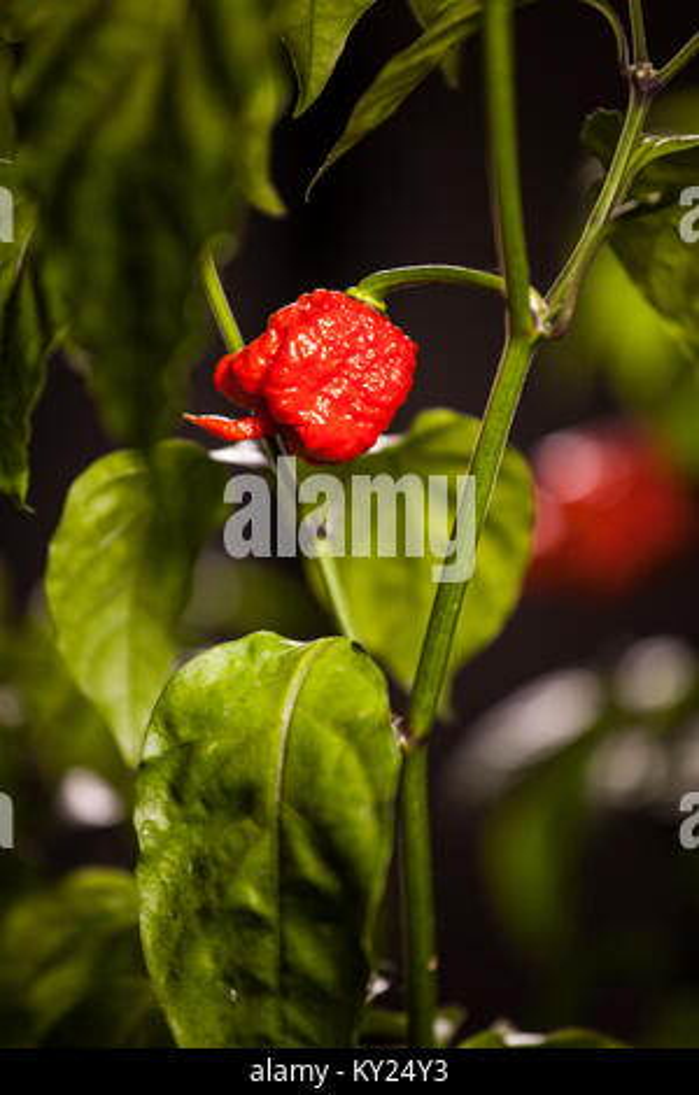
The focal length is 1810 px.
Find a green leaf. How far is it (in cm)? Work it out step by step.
Location: (266, 839)
Opposite edges: (248, 1044), (285, 639)
Span in pixels = √((285 - 248)² + (1044 - 639)²) = 407 px
Real span ≈ 7.6 cm
Depth = focal length · real span / span in pixels = 1810 · 7.6 / 407 = 33.8 cm
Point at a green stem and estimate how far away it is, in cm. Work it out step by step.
Location: (483, 497)
Opposite edges: (413, 735), (525, 338)
Span in pixels = √((525 - 413)² + (735 - 338)²) = 412 px
Real span ≈ 8.2 cm
Depth = focal length · real span / span in pixels = 1810 · 8.2 / 412 = 36.0 cm
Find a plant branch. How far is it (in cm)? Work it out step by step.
Location: (273, 446)
Opposite edges: (203, 259), (352, 637)
Span in pixels = √((352 - 203)² + (637 - 259)²) = 406 px
Real span ≈ 8.8 cm
Depth = focal length · real span / span in pixels = 1810 · 8.8 / 406 = 39.2 cm
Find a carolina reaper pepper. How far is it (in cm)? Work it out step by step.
Location: (318, 378)
Opposite edges: (189, 420), (413, 345)
Span in pixels = √((413 - 189)² + (420 - 345)²) = 236 px
Real span ≈ 4.8 cm
Depth = focal length · real span / span in pixels = 1810 · 4.8 / 236 = 36.8 cm
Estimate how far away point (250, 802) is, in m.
0.342
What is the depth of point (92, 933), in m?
0.469
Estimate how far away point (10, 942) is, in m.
0.490
